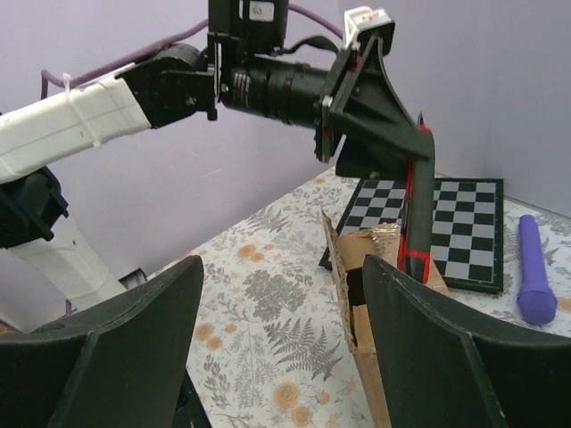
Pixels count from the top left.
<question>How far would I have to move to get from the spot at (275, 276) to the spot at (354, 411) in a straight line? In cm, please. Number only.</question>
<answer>31</answer>
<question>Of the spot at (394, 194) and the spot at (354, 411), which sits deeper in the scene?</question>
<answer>spot at (394, 194)</answer>
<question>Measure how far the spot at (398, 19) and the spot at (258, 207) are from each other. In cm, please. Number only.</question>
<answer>57</answer>
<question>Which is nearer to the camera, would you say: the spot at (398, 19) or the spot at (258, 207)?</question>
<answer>spot at (398, 19)</answer>
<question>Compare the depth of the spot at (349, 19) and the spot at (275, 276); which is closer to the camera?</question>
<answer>spot at (349, 19)</answer>
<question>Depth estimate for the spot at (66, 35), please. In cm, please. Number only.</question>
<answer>61</answer>
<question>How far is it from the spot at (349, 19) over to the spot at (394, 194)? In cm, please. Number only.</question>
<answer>52</answer>
